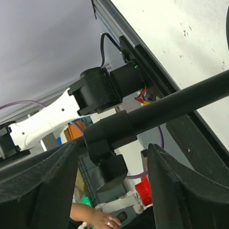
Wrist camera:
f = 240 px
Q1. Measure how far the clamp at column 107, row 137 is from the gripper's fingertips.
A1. 0.006 metres

